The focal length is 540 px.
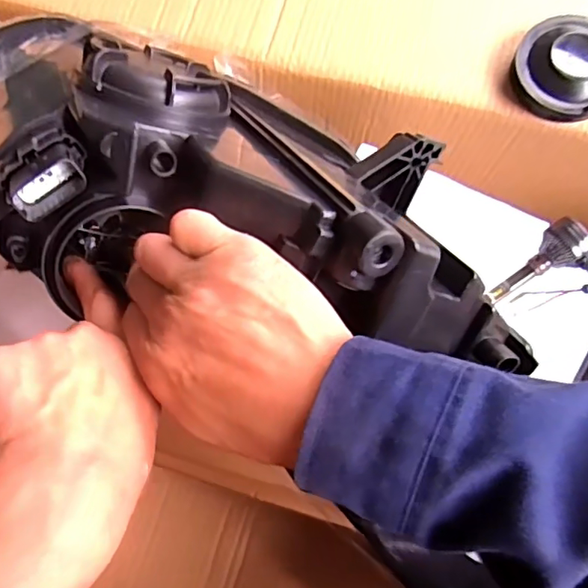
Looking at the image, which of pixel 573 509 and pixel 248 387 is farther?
pixel 248 387

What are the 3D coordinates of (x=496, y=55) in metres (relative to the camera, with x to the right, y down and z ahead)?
(0.153, -0.180, 0.466)

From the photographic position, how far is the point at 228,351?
22.4 cm

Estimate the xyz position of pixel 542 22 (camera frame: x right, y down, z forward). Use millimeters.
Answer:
(184, -200, 460)

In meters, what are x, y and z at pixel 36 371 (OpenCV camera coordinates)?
(-0.117, 0.035, 0.232)

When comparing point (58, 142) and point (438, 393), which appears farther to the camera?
point (58, 142)

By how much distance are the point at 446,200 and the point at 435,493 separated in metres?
0.300

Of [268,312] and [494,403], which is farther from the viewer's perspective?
[268,312]

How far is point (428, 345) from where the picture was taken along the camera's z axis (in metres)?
0.316

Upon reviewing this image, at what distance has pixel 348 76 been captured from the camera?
46.5 centimetres

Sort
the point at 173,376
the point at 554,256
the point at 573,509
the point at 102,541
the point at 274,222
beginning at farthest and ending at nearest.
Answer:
the point at 554,256
the point at 274,222
the point at 173,376
the point at 102,541
the point at 573,509

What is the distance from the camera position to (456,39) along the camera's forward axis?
47.3cm

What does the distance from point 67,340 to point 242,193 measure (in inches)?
4.30

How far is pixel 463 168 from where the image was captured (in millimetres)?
527

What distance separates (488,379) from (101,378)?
0.166 m

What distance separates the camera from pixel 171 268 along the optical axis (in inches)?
9.64

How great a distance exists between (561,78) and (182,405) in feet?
1.231

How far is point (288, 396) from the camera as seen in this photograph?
0.212m

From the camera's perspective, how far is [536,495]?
17.4 cm

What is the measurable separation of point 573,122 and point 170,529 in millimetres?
421

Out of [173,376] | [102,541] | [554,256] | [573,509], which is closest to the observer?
[573,509]

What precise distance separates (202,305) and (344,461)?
0.088 meters

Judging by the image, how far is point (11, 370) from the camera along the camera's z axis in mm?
228
